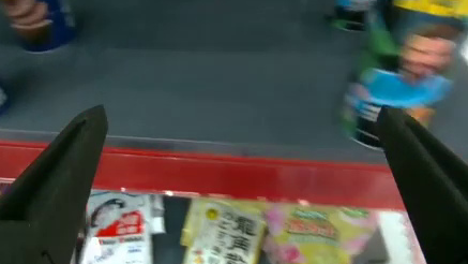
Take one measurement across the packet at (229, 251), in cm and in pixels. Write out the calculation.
Physical size ≈ 12.6 cm
Endpoints: (192, 242), (257, 259)
Apparent size = √((257 - 192)² + (259 - 242)²) = 67 px
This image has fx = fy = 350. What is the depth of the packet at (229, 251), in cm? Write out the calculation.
Distance from the camera = focal length × physical size / apparent size = 350 × 12.6 / 67 = 65.8 cm
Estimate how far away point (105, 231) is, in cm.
64.9
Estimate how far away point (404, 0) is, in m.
0.20
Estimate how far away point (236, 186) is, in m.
0.29
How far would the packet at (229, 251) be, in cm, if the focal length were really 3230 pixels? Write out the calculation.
Distance from the camera = focal length × physical size / apparent size = 3230 × 12.6 / 67 = 607.4 cm
